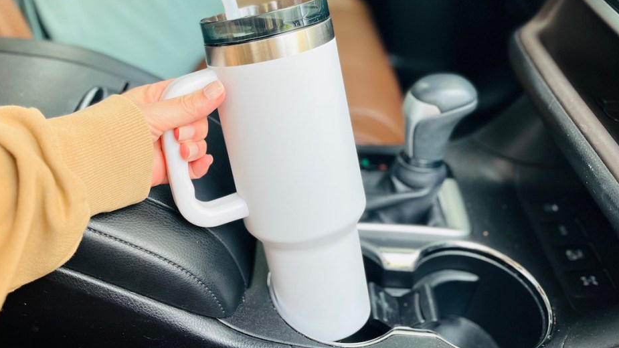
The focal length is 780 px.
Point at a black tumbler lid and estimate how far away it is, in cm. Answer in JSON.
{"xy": [265, 20], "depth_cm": 53.7}
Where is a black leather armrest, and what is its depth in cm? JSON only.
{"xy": [172, 248], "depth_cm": 64.0}
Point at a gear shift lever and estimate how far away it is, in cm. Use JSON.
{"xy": [422, 146], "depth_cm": 79.6}
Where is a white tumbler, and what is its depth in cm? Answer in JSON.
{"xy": [286, 158], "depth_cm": 56.9}
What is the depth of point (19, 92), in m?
0.72
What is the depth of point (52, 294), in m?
0.64
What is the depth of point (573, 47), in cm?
80.5
